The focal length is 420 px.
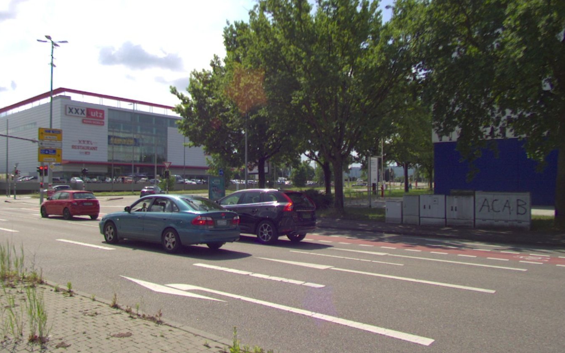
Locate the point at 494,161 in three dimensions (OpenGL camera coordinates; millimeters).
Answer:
(15422, 1058, -32951)

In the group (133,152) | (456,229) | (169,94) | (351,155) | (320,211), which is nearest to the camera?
(320,211)

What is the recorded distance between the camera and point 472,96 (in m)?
21.1

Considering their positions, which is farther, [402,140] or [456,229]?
[402,140]

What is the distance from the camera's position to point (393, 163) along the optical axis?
66.1m

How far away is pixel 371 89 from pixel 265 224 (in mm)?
11753

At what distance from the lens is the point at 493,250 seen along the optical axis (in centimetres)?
1345

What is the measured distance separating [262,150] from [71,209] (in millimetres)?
15874

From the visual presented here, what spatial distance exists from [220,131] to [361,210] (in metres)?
12.3

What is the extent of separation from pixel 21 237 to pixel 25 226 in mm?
4679

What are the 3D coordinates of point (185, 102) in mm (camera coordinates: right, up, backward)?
(-7808, 5801, -33013)

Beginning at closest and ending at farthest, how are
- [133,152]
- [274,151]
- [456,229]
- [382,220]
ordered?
[456,229]
[382,220]
[274,151]
[133,152]

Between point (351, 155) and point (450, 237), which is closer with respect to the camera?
point (450, 237)

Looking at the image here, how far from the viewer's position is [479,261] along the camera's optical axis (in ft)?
36.3

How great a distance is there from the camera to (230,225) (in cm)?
955

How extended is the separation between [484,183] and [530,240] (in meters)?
17.8

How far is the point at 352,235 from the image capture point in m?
17.6

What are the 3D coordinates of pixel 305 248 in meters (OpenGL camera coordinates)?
(0.64, -2.02, -12.27)

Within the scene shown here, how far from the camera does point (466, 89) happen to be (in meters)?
20.1

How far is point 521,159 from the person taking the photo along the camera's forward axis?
105 ft

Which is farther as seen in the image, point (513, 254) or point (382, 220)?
point (382, 220)

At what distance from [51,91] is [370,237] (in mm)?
31678

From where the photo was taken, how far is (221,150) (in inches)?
1410
